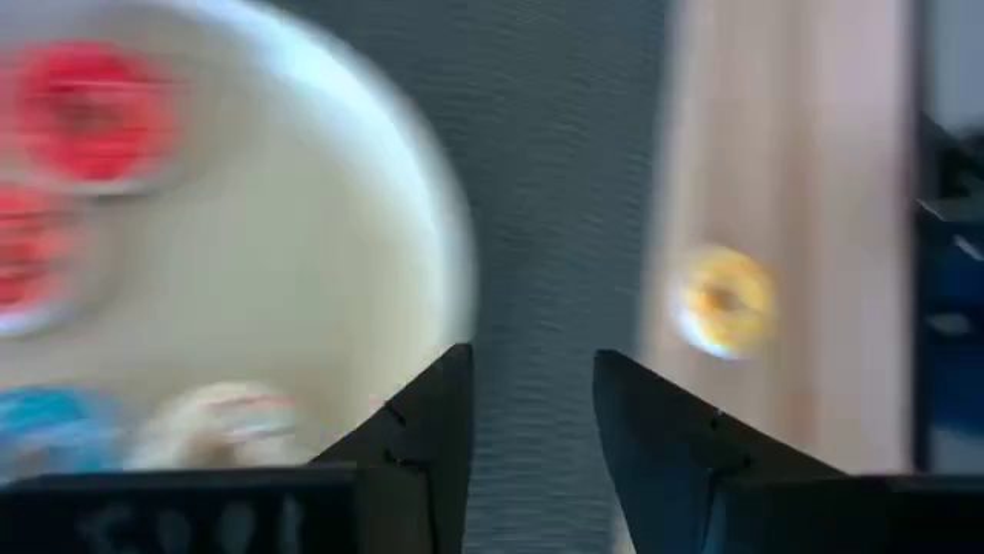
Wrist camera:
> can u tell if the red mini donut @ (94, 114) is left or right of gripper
That's left.
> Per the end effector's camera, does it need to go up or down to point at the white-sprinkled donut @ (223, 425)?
That's a move down.
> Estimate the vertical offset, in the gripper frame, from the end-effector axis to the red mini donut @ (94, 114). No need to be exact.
Target offset 5cm up.
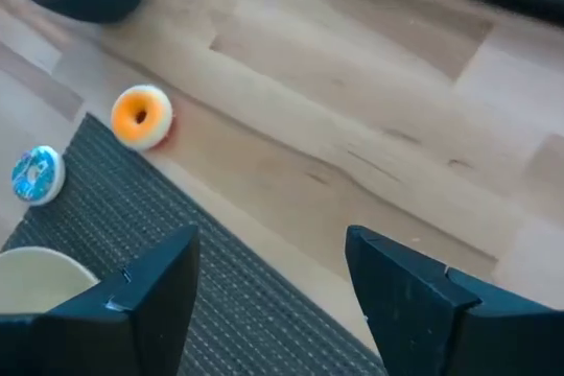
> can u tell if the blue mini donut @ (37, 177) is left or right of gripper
That's left.
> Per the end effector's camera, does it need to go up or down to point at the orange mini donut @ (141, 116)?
That's a move up.
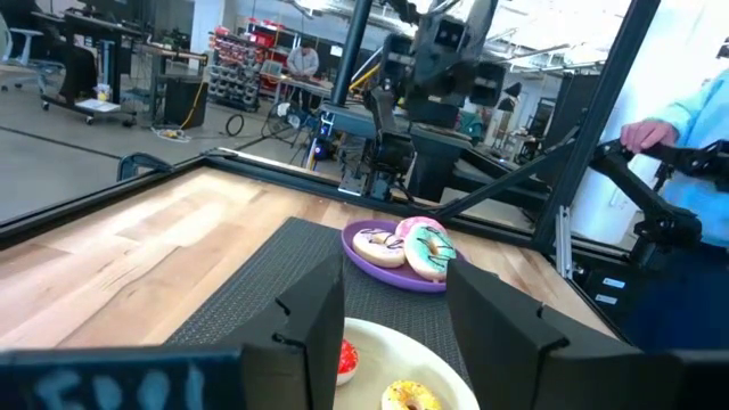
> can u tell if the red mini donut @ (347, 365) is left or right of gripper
That's left.
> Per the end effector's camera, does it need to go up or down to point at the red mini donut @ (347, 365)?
That's a move down.
